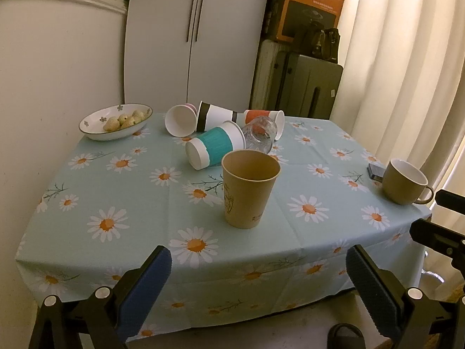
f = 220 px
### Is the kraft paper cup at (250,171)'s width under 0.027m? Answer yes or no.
no

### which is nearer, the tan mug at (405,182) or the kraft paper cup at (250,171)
kraft paper cup

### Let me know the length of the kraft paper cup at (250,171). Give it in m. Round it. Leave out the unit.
0.10

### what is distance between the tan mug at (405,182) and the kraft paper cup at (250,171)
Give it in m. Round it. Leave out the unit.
0.30

